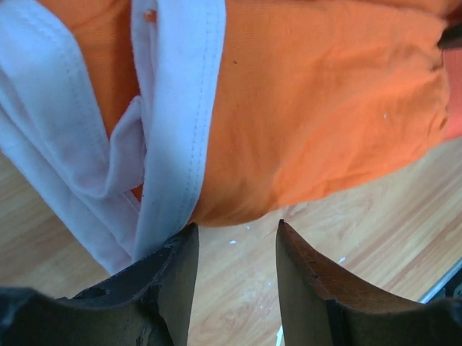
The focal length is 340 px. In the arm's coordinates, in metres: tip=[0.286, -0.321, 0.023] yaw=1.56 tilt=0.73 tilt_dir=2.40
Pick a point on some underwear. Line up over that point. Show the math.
Underwear: pixel (180, 112)
Spot straight below the gripper: (236, 229)
Offset right in the picture ≈ -0.032 m
Offset up in the picture ≈ 0.055 m
Picture right, in the arm's axes = (cos(yaw), sin(yaw)) = (cos(1.56), sin(1.56)) = (0.011, 1.000)
Picture up, in the arm's axes = (-sin(yaw), cos(yaw)) = (-1.000, 0.011)
Move = offset right * picture right + offset up * picture up = -0.032 * (0.011, 1.000) + 0.055 * (-1.000, 0.011) = (-0.055, -0.031) m
New position = tip + move = (0.286, -0.321) + (-0.055, -0.031) = (0.231, -0.352) m
Length of the move = sqrt((-0.055)^2 + (-0.031)^2) = 0.063 m
Lined up before the move (within 0.02 m)? 0.063 >= 0.02, so no
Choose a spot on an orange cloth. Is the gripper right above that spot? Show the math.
Orange cloth: pixel (331, 113)
Spot straight below the gripper: (236, 229)
Offset right in the picture ≈ 0.039 m
Offset up in the picture ≈ 0.049 m
Picture right, in the arm's axes = (cos(yaw), sin(yaw)) = (cos(1.56), sin(1.56)) = (0.011, 1.000)
Picture up, in the arm's axes = (-sin(yaw), cos(yaw)) = (-1.000, 0.011)
Move = offset right * picture right + offset up * picture up = 0.039 * (0.011, 1.000) + 0.049 * (-1.000, 0.011) = (-0.049, 0.040) m
New position = tip + move = (0.286, -0.321) + (-0.049, 0.040) = (0.237, -0.281) m
Length of the move = sqrt((-0.049)^2 + 0.040^2) = 0.063 m
Lined up (within 0.02 m)? 0.063 >= 0.02, so no
